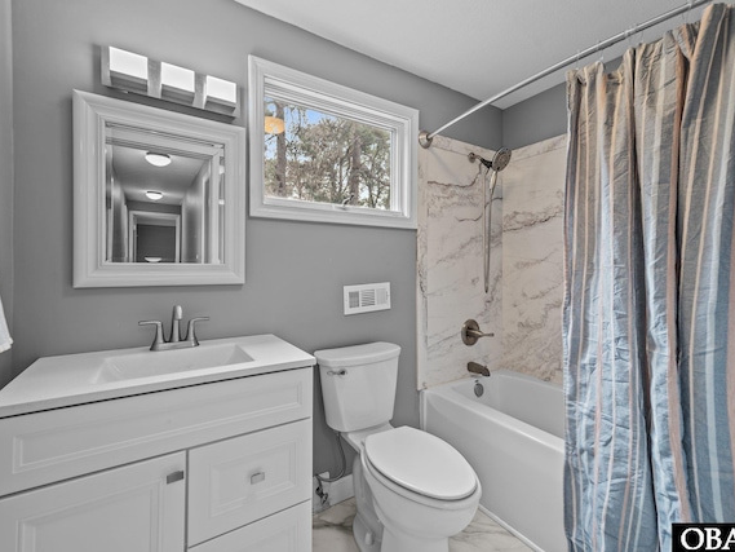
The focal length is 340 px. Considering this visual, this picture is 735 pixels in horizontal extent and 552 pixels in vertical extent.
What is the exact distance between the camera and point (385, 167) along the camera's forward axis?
210cm

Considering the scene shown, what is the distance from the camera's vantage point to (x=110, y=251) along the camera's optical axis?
1272mm

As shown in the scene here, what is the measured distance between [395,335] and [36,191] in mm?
1727

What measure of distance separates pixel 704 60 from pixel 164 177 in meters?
1.80

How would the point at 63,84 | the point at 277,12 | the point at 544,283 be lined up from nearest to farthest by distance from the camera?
1. the point at 63,84
2. the point at 277,12
3. the point at 544,283

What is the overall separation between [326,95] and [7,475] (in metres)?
1.85

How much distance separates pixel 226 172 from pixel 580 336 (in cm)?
153

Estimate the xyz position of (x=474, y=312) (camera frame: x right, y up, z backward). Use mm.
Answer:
(738, -251, -2383)

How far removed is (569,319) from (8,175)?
6.49 feet

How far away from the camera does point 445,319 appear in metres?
2.23

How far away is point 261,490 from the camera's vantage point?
3.71 ft

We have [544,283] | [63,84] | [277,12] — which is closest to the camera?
[63,84]

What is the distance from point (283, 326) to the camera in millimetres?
1645

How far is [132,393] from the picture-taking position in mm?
916

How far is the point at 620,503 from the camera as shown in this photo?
106 centimetres

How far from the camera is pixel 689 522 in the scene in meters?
0.95

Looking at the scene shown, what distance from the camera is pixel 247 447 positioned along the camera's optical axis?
3.58ft

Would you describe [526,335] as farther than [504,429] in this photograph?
Yes

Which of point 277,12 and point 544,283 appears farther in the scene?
point 544,283

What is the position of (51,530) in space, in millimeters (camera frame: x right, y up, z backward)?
(-806, -648, -834)

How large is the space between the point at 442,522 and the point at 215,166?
1645mm

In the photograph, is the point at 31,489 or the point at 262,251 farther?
the point at 262,251

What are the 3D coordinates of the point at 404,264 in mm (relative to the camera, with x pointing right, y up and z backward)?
(223, 70, -2063)
